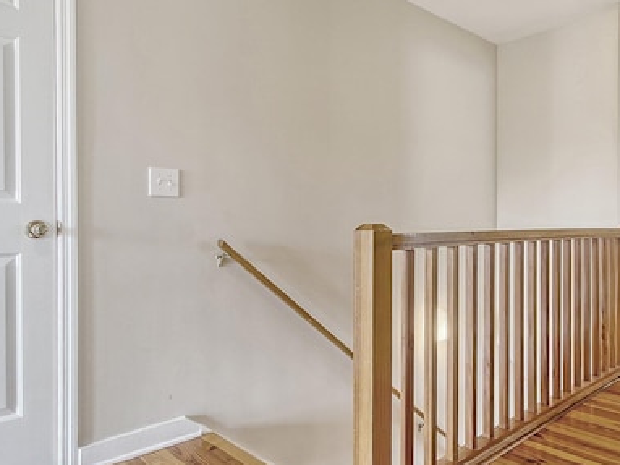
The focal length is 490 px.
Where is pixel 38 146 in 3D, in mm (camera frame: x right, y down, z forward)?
(-929, -294, 1907)

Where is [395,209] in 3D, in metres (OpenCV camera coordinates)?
(0.55, -0.14, 3.03)

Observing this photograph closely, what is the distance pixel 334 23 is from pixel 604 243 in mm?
1927

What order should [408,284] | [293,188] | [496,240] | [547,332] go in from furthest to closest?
[293,188] → [547,332] → [496,240] → [408,284]

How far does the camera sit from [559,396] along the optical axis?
215 cm

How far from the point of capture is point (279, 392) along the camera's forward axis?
2.43m

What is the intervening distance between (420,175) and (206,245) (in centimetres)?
158

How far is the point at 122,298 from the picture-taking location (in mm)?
2018

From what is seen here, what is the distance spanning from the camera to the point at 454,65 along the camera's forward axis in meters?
3.41

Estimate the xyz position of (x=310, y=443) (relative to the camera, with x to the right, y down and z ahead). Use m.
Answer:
(0.01, 1.11, 2.54)

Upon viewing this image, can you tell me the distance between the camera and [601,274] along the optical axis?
8.04ft

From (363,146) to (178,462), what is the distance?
6.07ft

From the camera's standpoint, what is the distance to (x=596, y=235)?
2.37 meters

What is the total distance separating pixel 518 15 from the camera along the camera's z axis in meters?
3.18

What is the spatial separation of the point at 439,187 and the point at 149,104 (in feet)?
6.43

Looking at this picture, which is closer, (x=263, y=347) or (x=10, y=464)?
(x=10, y=464)

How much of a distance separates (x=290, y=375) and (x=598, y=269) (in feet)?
5.69

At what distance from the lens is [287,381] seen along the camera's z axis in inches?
96.7

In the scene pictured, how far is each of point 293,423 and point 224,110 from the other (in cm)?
155

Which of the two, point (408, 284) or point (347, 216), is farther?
point (347, 216)

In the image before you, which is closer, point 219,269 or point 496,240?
point 496,240

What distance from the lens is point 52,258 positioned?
1907mm

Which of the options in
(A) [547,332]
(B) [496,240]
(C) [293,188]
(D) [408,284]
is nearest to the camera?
(D) [408,284]
